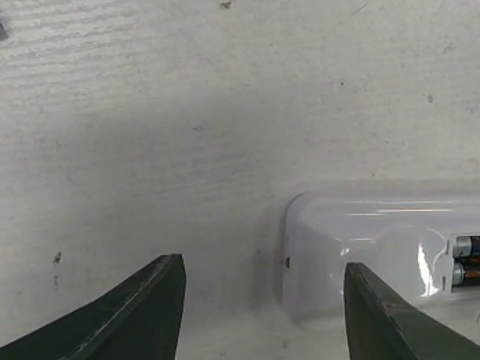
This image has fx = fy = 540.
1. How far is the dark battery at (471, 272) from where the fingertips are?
Looks like 3.6 inches.
